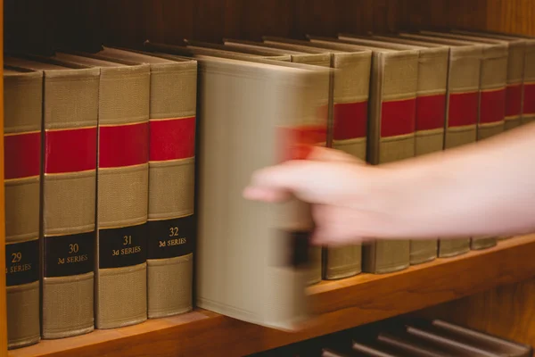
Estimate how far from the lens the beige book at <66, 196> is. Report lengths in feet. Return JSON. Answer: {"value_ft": 5}
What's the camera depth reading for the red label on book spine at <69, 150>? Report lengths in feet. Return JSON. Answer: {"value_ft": 5}
